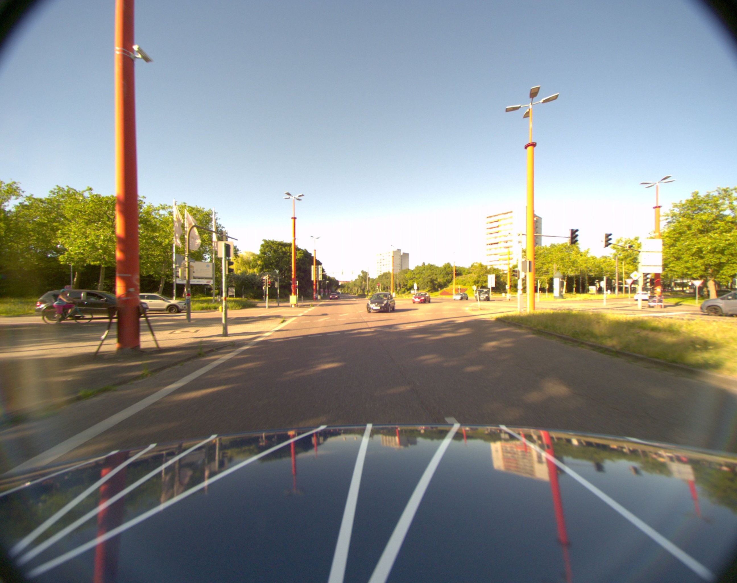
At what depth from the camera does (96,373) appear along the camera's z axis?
5.53 metres

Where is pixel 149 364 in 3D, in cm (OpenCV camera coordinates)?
(-527, 168, 617)

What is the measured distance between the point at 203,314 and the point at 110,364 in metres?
14.5

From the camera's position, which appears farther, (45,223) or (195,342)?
(45,223)

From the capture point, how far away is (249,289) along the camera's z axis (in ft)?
176

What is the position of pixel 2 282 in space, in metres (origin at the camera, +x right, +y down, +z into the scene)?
(-56.53, -1.76, 39.87)

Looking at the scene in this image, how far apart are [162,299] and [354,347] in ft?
62.7

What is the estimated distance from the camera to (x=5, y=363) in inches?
253

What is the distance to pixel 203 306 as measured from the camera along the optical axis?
23.4 metres

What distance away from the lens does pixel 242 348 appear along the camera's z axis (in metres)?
8.27

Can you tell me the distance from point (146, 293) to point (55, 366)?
52224 millimetres

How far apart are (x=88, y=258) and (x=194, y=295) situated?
30535mm

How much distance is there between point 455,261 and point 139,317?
72.1m

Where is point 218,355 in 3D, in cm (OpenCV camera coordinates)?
(-433, 173, 741)

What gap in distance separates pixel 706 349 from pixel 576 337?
7.67 ft

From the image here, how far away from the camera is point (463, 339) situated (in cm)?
839

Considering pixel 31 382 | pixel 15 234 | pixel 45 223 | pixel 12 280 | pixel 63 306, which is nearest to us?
pixel 31 382

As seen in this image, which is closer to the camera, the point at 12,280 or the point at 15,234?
the point at 15,234

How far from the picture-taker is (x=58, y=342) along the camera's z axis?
889cm

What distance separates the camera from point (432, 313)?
59.9ft

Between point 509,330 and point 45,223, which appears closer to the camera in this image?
point 509,330

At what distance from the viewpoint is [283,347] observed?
8.24 meters

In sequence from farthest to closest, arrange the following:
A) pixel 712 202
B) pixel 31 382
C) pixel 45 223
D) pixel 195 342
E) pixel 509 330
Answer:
1. pixel 712 202
2. pixel 45 223
3. pixel 509 330
4. pixel 195 342
5. pixel 31 382
